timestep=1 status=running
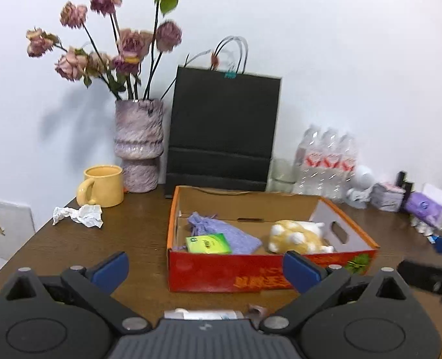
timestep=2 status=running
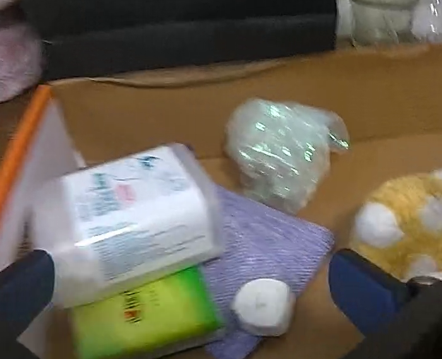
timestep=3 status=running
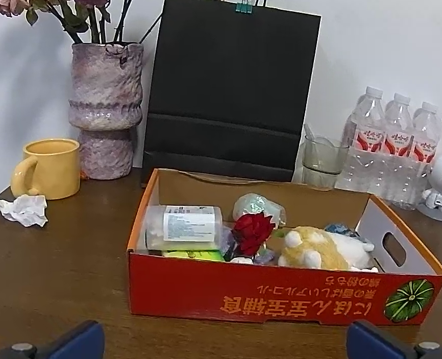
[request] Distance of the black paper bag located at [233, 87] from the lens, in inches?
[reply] roughly 23.9 inches
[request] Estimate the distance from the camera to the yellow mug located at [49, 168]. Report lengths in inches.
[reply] roughly 21.5 inches
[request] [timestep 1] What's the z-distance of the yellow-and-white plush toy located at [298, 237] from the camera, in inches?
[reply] roughly 14.1 inches
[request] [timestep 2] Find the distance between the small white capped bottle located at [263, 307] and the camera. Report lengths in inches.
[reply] roughly 8.5 inches
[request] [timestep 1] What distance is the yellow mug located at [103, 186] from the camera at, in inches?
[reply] roughly 19.3 inches
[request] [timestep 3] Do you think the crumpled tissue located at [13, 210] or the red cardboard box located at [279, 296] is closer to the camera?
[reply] the red cardboard box
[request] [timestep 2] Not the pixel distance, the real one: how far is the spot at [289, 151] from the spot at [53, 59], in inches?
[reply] roughly 9.6 inches
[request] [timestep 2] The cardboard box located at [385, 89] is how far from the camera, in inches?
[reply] roughly 12.2 inches
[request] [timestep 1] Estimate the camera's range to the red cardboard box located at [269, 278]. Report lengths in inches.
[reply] roughly 12.1 inches
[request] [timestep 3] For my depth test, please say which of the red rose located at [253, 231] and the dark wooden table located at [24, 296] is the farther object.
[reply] the red rose
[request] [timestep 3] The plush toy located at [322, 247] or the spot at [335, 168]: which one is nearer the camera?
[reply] the plush toy located at [322, 247]
